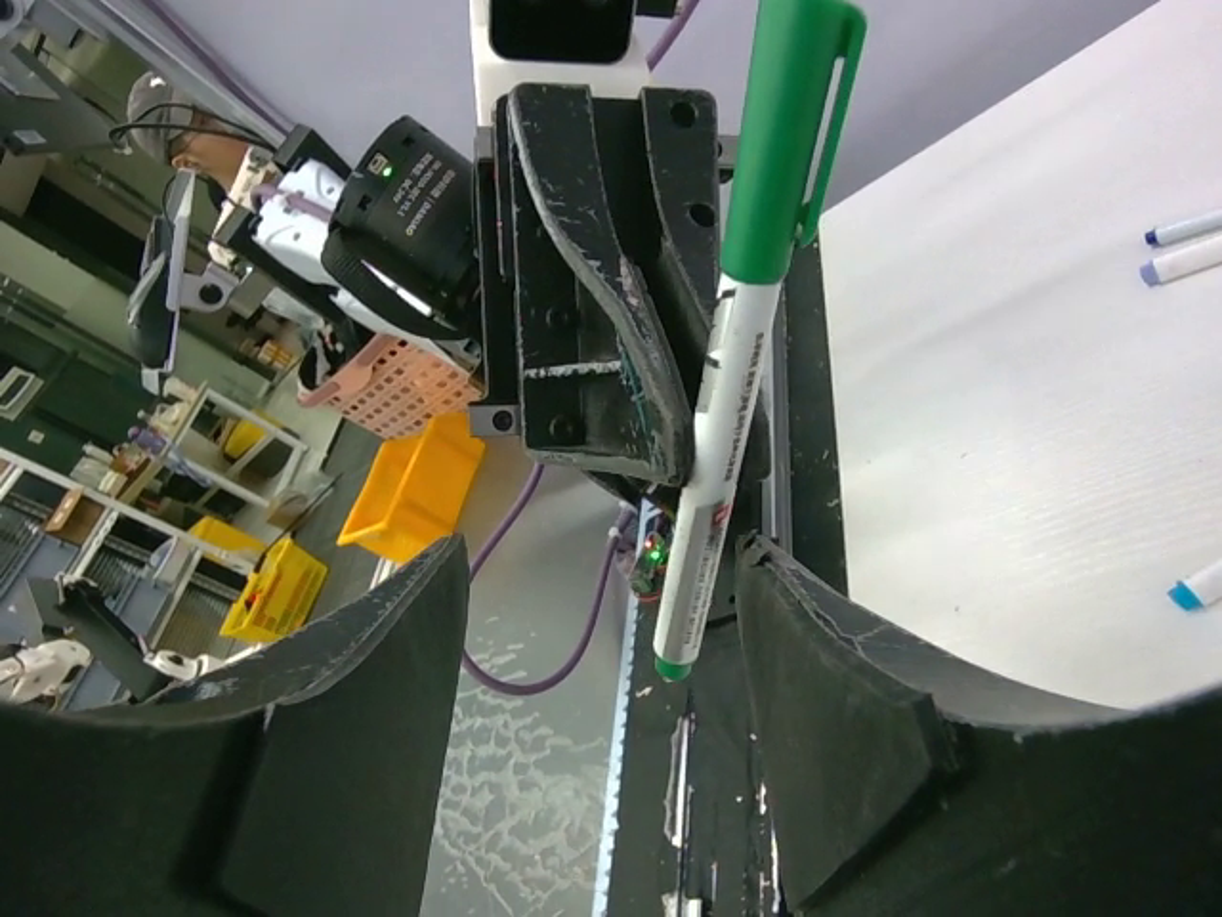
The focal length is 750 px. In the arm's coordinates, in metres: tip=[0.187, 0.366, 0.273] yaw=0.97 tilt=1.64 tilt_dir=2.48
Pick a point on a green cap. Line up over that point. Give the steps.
Green cap: at (783, 134)
Where the gripper would land: (673, 593)
Error right in the image ~ 0.071 m
Error up in the image ~ 0.008 m
Image right, in the arm's axes = (cos(yaw), sin(yaw)) = (cos(0.97), sin(0.97)) = (0.565, 0.825)
Image up, in the arm's axes = (-sin(yaw), cos(yaw)) = (-0.825, 0.565)
Move = error right * image right + error up * image up = 0.071 * (0.565, 0.825) + 0.008 * (-0.825, 0.565) = (0.034, 0.063) m
Target = tip + move = (0.187, 0.366) + (0.034, 0.063) = (0.221, 0.429) m
Distance to move = sqrt(0.034**2 + 0.063**2) = 0.072 m
Lined up to begin with (within 0.02 m)? 0.072 >= 0.02, so no
